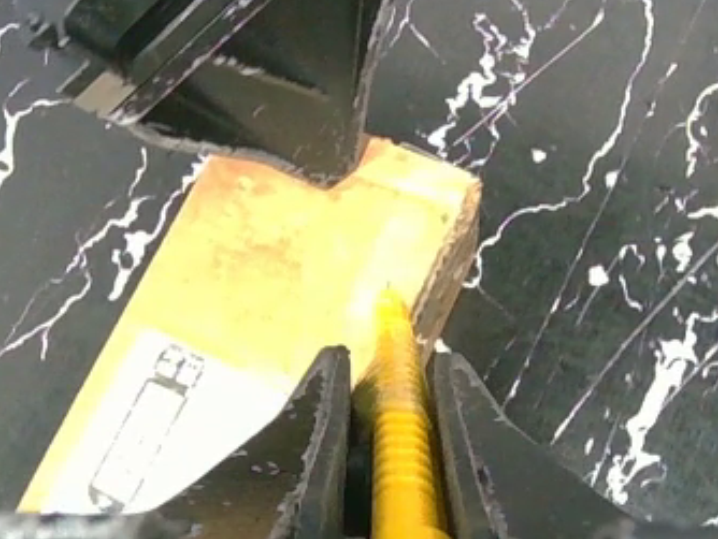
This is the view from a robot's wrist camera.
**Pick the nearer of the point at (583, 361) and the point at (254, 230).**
The point at (254, 230).

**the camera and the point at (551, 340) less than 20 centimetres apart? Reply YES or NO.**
NO.

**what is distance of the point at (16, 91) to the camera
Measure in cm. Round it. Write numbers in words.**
Thirty-four centimetres.

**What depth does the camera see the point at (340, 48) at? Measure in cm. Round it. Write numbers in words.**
Nineteen centimetres.

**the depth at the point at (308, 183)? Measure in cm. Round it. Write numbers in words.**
Twenty-three centimetres.

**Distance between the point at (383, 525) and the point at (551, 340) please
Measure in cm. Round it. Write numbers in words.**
Nineteen centimetres.

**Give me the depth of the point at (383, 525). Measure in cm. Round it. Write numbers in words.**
Ten centimetres.

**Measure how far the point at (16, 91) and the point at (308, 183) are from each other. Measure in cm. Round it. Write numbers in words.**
Seventeen centimetres.

